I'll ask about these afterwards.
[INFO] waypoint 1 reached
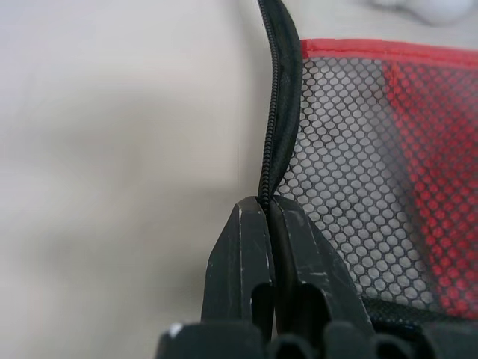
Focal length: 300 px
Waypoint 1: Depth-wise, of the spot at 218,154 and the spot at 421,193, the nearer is the spot at 421,193.
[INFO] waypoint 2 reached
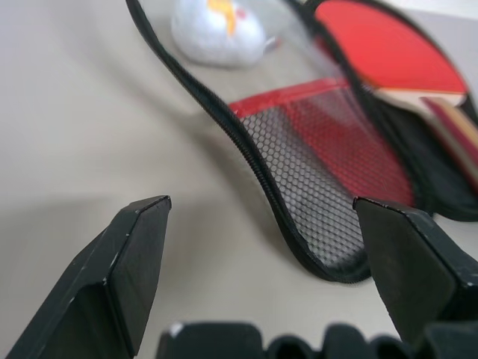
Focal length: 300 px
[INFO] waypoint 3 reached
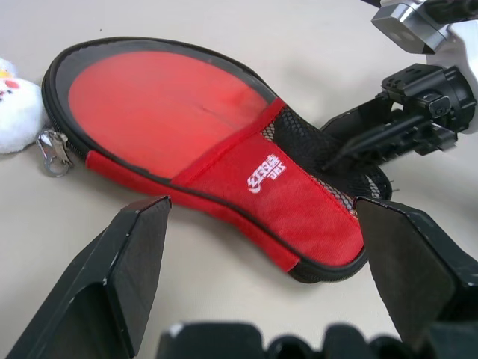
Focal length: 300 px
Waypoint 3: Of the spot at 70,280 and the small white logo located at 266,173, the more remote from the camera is the small white logo located at 266,173.
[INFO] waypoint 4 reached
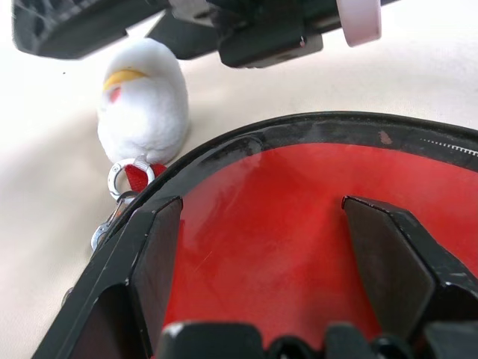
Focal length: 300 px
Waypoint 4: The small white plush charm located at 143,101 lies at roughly 5.3 inches from the camera.
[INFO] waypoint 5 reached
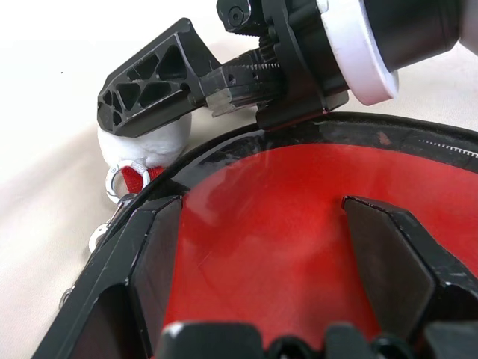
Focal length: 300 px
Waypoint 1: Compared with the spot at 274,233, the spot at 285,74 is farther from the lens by 1.5 inches.
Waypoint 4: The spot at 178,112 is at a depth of 5.8 inches.
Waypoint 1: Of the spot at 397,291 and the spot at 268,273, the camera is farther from the spot at 397,291.
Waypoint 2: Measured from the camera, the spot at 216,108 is 6.3 inches away.
